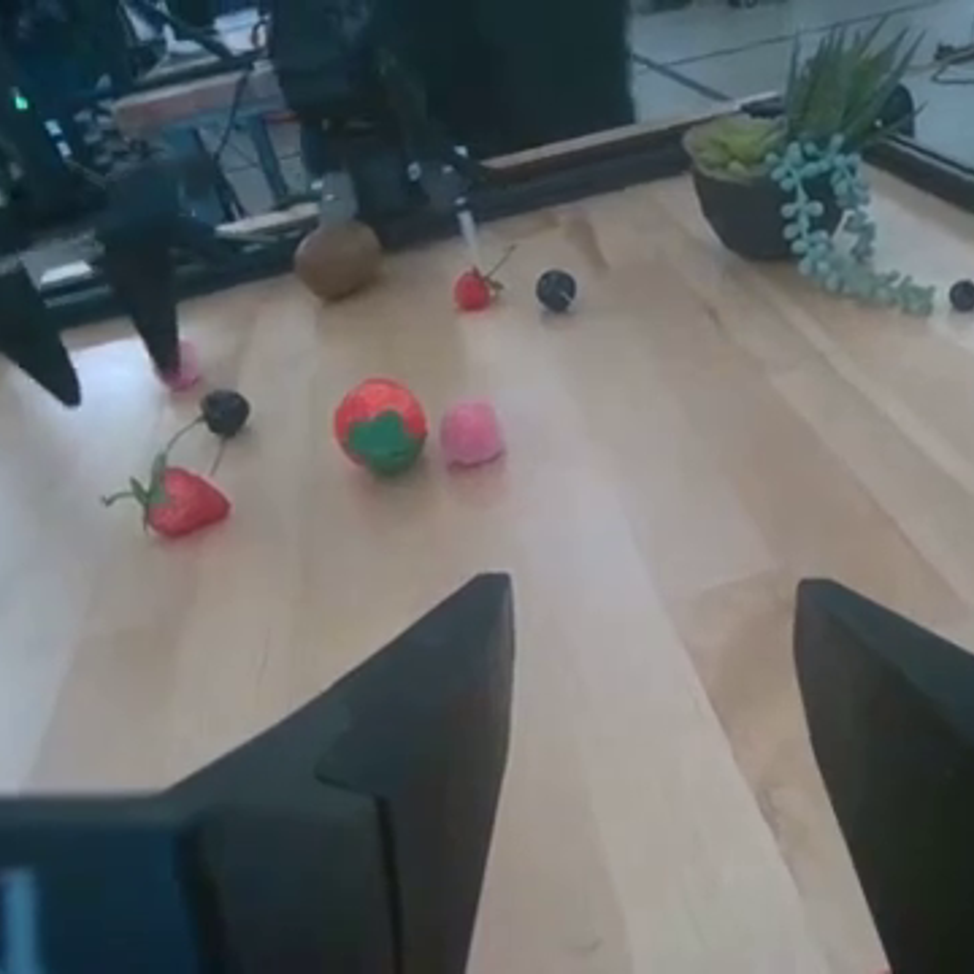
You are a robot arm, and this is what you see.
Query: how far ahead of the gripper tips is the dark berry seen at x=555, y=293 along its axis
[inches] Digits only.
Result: 17.3
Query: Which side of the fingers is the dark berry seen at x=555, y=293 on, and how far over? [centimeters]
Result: left: 2.5
